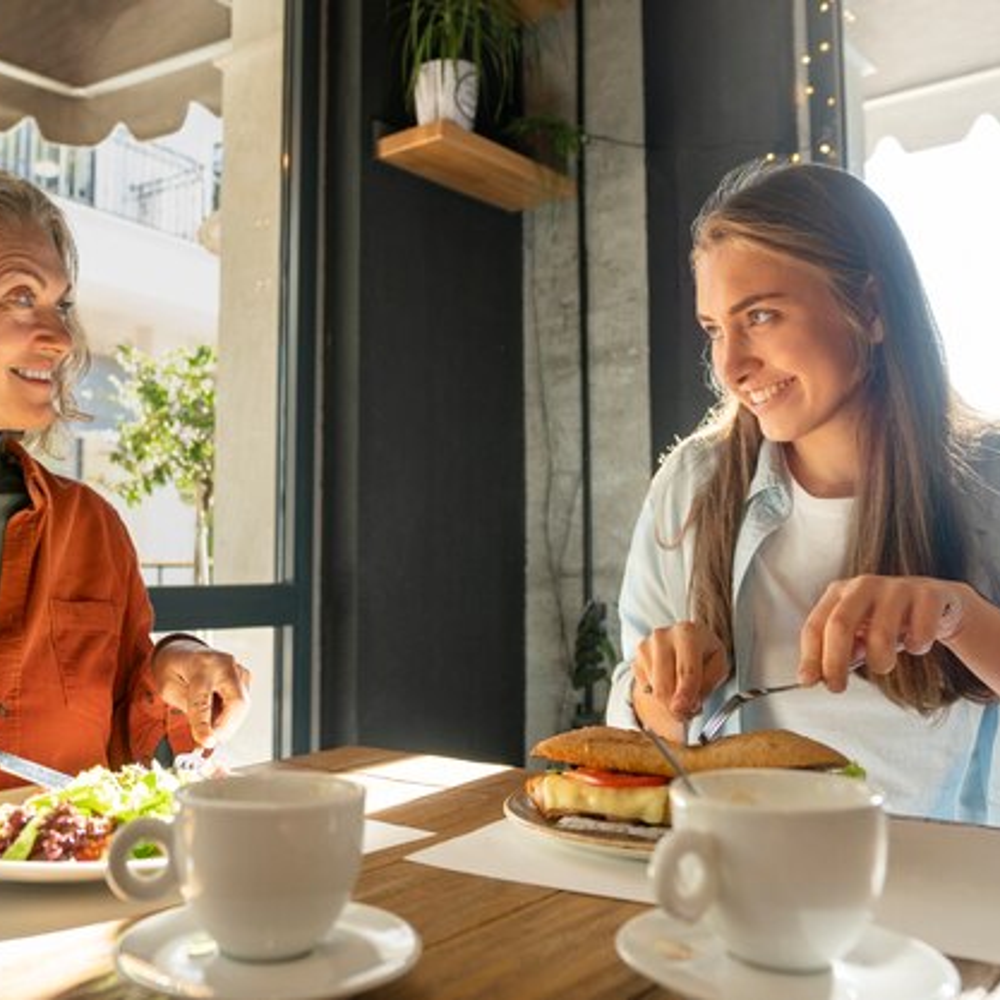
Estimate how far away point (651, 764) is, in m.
0.939
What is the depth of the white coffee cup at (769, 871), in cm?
56.2
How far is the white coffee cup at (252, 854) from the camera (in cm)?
59.2
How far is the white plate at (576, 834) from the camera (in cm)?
88.2
